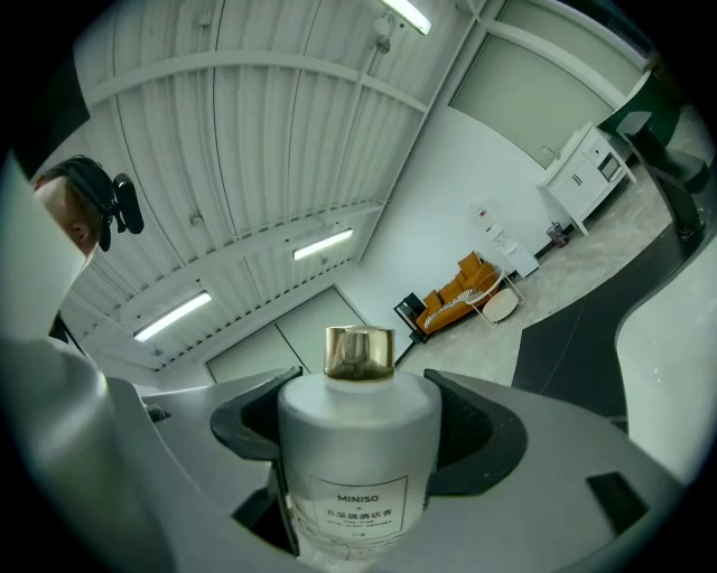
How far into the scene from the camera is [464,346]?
1996 millimetres

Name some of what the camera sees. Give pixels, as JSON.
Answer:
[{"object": "gold cap", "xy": [359, 354]}]

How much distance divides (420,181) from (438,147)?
0.67 m

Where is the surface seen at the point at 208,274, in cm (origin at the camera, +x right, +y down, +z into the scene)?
(-203.9, -17.6, 179.3)

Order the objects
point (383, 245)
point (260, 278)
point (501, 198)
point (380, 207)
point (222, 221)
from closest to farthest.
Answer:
point (222, 221) → point (501, 198) → point (260, 278) → point (380, 207) → point (383, 245)

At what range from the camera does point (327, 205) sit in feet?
8.20

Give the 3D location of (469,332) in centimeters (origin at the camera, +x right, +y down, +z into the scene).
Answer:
(156.9, 65.6, 216.9)

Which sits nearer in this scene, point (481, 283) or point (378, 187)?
point (481, 283)

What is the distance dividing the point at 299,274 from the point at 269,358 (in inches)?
75.65

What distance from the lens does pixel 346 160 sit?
2026 millimetres

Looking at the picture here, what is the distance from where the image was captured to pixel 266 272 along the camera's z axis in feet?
8.86

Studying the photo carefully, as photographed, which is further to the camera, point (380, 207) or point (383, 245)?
point (383, 245)

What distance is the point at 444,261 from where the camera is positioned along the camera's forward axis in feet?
9.93

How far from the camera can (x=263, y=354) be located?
123.81 inches

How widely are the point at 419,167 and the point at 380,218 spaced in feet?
4.66

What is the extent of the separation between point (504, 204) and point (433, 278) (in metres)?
1.92

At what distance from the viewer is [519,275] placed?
2.06 metres

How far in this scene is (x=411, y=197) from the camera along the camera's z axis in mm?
2891
